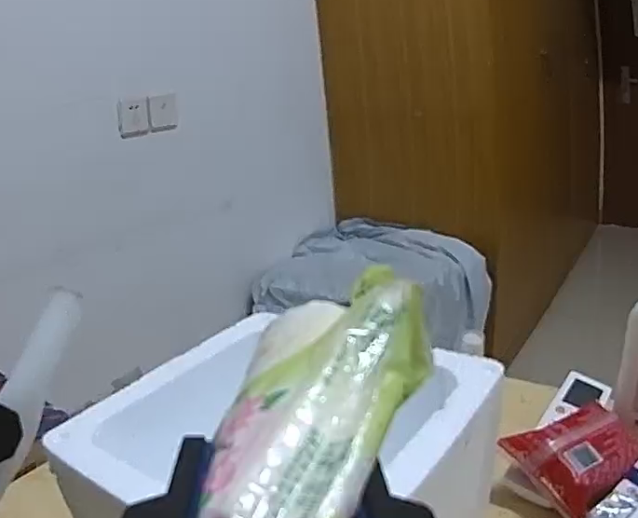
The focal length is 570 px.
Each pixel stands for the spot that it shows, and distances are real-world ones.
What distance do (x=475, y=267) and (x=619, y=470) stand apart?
133.4 cm

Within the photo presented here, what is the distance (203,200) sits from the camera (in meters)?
1.50

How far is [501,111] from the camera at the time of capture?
5.410ft

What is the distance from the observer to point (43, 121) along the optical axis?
3.567 ft

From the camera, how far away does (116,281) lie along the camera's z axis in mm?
1291

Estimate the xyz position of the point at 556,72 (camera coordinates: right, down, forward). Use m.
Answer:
(1.061, -0.842, 2.298)

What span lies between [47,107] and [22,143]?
0.10m

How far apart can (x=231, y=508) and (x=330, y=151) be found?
1911mm

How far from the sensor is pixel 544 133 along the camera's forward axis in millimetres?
2124

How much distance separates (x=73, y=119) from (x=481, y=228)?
3.966 feet

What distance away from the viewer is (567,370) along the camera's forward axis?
1996 mm

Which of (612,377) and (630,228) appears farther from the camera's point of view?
(630,228)

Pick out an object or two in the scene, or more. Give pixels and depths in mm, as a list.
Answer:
- slim tilted strip (44, 350): 171 mm

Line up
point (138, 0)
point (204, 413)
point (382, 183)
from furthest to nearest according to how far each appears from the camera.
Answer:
point (382, 183) → point (138, 0) → point (204, 413)

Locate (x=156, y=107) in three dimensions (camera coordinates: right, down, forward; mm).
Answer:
(-392, -378, 1334)

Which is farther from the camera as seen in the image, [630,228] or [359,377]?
[630,228]

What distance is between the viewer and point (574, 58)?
2670mm

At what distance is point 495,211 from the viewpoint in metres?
1.69
